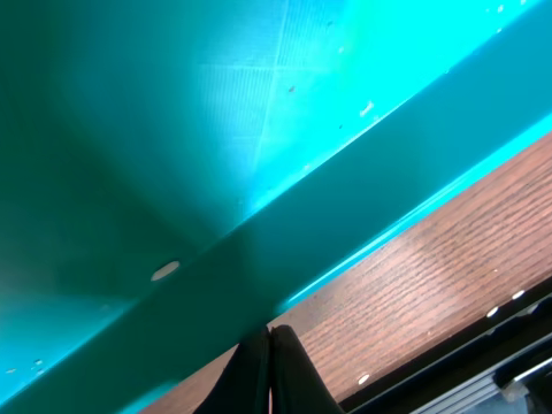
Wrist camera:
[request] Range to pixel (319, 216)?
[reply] Somewhere near 80 mm.
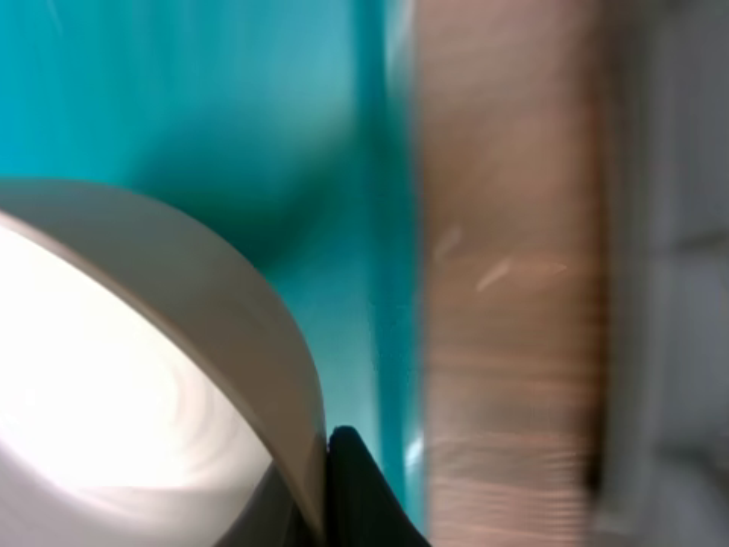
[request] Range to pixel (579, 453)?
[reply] Somewhere near 192 mm.
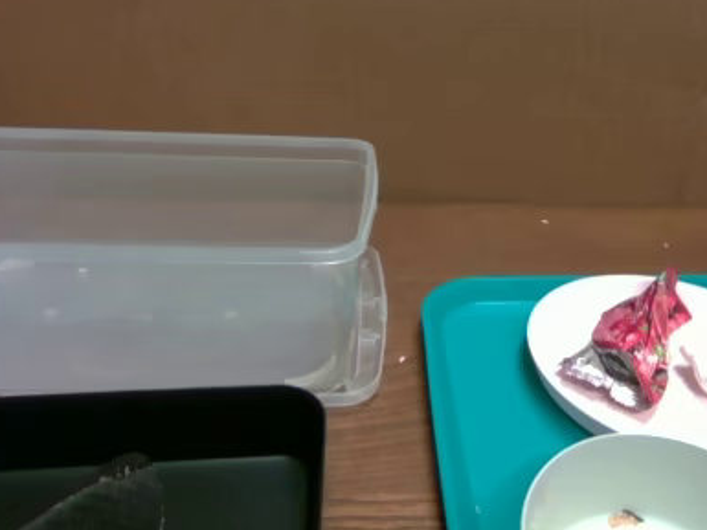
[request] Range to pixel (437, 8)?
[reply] Somewhere near 534 mm.
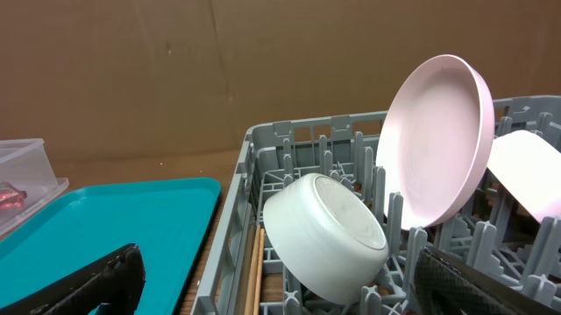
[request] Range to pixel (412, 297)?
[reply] Somewhere near 254 mm.
